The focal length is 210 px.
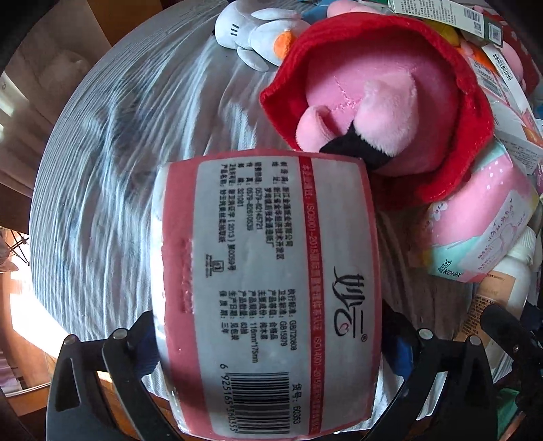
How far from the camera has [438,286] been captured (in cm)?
9.4

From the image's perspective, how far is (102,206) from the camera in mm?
106

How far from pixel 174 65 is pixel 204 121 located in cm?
10.1

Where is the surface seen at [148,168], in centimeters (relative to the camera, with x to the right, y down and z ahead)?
(-7.7, -3.9, 11.1)

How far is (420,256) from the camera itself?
0.092 m

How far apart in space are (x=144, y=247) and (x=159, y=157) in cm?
5.7

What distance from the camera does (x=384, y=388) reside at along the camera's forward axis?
82 millimetres

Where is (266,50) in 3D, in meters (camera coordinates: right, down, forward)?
(-0.003, -0.134, 0.113)

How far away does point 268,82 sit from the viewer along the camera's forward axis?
0.127m

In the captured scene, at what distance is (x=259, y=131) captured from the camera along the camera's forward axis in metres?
0.114

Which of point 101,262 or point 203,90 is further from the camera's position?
point 203,90

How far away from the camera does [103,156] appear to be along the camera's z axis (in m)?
0.114

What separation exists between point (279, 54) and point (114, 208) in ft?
0.506

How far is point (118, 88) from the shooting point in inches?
5.29

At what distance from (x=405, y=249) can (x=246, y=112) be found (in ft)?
0.415

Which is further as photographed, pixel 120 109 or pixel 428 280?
pixel 120 109

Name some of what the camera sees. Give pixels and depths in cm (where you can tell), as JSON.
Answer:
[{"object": "pink tissue pack", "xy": [268, 299]}, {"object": "desk", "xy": [102, 170], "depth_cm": 11.2}]
